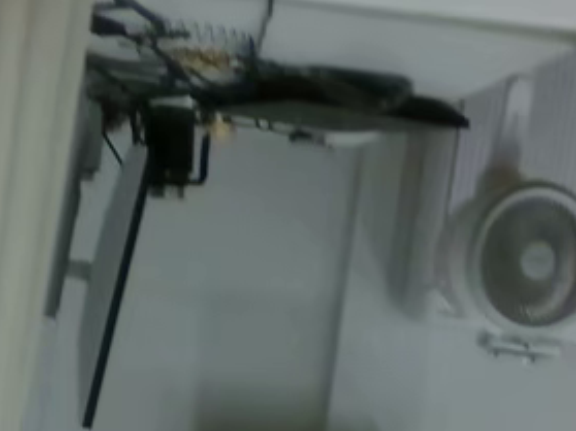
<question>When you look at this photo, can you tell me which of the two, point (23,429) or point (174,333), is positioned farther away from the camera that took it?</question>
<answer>point (174,333)</answer>
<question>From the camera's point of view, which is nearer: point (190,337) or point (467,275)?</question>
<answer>point (467,275)</answer>
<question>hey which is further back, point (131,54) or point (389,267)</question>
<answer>point (389,267)</answer>
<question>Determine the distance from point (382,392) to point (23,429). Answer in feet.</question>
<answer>6.8 feet</answer>
